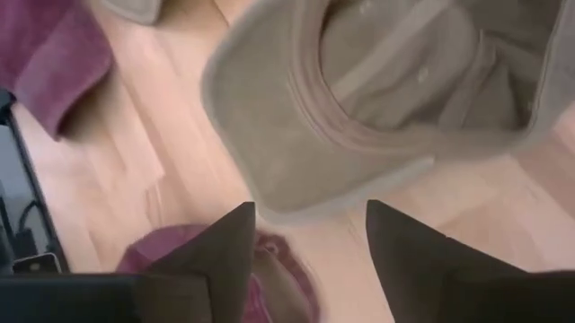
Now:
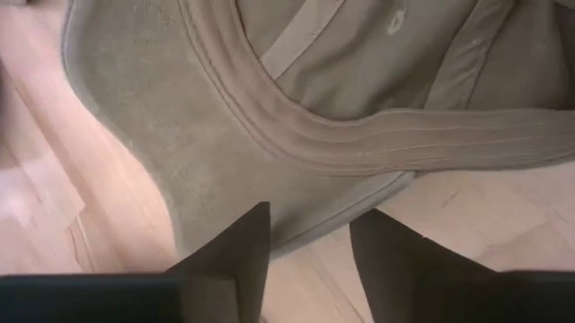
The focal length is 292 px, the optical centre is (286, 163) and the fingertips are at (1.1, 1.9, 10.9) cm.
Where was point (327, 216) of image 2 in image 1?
[372, 185]
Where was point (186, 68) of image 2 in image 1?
[281, 93]
